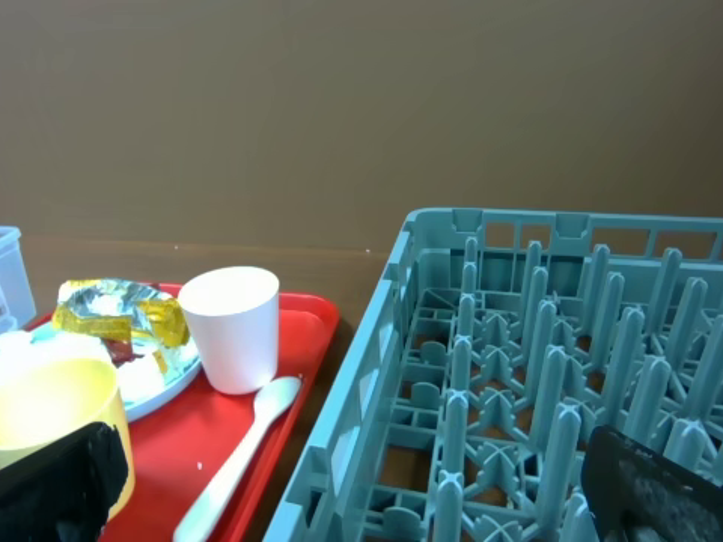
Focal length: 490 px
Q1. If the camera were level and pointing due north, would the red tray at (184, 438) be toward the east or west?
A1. West

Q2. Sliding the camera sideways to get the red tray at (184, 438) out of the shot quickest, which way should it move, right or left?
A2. Right

